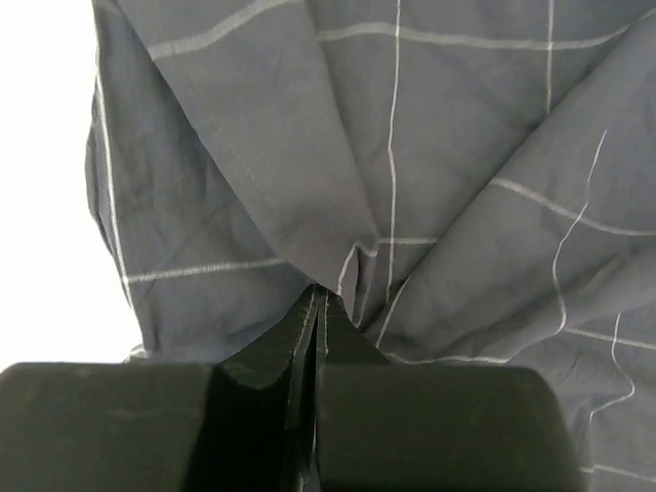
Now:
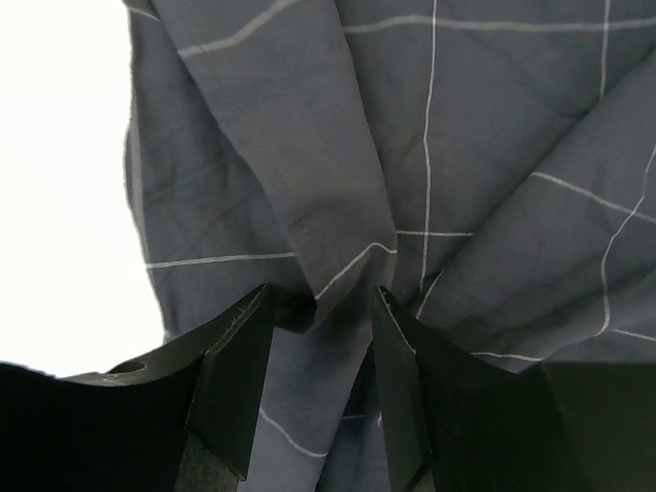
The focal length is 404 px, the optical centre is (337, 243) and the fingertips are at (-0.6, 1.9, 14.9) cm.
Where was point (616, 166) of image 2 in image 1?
[566, 174]
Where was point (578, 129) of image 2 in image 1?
[532, 139]
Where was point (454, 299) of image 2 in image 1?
[422, 305]
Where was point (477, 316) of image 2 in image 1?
[444, 321]
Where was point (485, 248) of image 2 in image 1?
[449, 254]
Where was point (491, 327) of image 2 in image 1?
[458, 331]
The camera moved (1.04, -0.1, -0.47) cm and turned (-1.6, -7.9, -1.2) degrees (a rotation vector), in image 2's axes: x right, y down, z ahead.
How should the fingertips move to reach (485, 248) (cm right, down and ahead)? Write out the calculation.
In image 1: (449, 254)
Lens distortion: small
With the camera's turn undone = (449, 254) rotated by (1.6, 7.9, 1.2) degrees = (512, 246)
Disparity in x = 512 − 485 = 27 px
Pixels from centre = 512 − 337 = 175 px
Depth = (focal length × move right − pixels from centre × move ahead) ÷ disparity = (404 × 1.04 − 175 × (-0.47)) ÷ 27 = (420.16 − (-82.25)) ÷ 27 = 502.41 ÷ 27 = 18.6 cm
Right of the camera = (x − centre x) × depth ÷ focal length = (485 − 337) × 18.6 ÷ 404 = 6.8 cm
Down from the camera = (y − centre y) × depth ÷ focal length = (248 − 243) × 18.6 ÷ 404 = 0.2 cm
Offset = (right, down, depth) − fingertips = (6.8, 0.2, 18.6) − (-0.6, 1.9, 14.9) = (7.4, -1.7, 3.7) cm
Between the fingers? no
